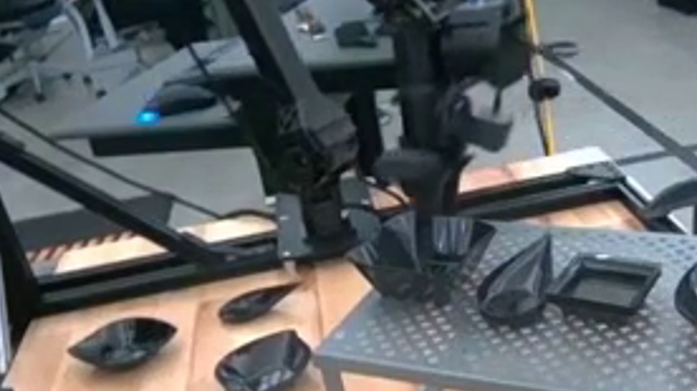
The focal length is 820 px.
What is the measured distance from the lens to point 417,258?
596mm

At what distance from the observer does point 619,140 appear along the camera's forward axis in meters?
3.352

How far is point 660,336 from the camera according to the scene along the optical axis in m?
0.496

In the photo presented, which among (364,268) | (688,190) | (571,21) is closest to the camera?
(364,268)

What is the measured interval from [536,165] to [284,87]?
38.0 centimetres

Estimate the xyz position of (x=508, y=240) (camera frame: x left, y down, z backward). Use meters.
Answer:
(-0.123, 0.035, -0.617)

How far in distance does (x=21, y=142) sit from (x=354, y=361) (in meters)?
0.549

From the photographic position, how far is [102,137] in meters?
1.470

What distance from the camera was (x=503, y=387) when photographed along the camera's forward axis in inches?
19.55

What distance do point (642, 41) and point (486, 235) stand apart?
4354 mm

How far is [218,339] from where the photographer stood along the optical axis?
87.3 centimetres

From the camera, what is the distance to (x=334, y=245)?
99.6cm

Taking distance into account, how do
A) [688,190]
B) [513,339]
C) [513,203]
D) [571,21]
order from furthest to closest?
1. [571,21]
2. [513,203]
3. [688,190]
4. [513,339]

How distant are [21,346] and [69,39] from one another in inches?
188.75

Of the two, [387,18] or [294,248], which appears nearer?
[387,18]

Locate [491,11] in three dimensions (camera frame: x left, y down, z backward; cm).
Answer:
(-13.2, -16.6, -76.3)

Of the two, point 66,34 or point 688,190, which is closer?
point 688,190

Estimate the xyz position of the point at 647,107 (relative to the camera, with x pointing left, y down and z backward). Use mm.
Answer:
(-1350, -399, -3636)

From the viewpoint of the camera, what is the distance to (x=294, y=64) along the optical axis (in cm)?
95.4

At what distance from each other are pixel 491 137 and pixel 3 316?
55.7 centimetres

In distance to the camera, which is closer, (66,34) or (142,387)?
(142,387)

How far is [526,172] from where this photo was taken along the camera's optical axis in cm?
109.6

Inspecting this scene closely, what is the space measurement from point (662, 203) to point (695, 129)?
2630mm
